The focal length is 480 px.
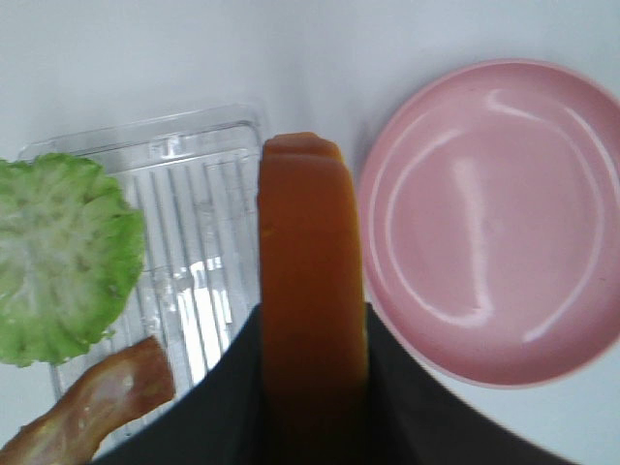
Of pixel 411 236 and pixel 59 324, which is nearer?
pixel 59 324

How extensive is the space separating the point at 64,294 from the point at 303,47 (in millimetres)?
213

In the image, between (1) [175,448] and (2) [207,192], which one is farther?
(2) [207,192]

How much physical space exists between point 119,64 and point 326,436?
295mm

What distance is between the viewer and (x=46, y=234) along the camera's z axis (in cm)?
26.0

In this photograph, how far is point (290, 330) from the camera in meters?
0.08

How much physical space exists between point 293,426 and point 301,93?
0.886ft

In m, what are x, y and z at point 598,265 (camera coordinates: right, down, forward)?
(0.201, 0.038, 0.335)

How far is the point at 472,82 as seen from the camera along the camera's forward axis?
0.32m

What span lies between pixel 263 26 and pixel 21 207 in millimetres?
185

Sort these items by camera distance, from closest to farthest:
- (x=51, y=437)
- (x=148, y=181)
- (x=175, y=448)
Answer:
(x=175, y=448), (x=51, y=437), (x=148, y=181)

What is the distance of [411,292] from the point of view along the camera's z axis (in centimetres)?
32.3

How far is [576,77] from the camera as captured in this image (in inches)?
12.16

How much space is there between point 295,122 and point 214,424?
0.27m

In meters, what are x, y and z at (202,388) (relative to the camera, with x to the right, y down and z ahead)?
(-0.018, 0.030, 0.080)

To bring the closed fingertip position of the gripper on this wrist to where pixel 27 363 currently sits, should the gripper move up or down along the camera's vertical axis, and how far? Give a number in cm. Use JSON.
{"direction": "down", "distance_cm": 4.5}

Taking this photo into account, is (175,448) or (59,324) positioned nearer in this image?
(175,448)

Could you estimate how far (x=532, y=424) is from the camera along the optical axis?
0.34 meters

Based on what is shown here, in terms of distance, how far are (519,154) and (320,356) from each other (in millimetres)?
298

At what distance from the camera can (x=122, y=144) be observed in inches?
12.24

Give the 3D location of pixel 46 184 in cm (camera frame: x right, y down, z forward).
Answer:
(-13.9, -1.4, 25.6)

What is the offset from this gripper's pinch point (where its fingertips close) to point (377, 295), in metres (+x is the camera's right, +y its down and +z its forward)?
(0.044, 0.022, 0.185)

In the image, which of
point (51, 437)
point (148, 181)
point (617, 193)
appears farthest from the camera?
point (617, 193)

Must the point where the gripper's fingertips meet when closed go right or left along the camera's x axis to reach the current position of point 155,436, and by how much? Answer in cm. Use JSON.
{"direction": "left", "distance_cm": 2.1}

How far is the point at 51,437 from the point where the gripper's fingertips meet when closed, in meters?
0.19

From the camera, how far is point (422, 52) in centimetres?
33.3

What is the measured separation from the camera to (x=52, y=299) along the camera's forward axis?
0.26 m
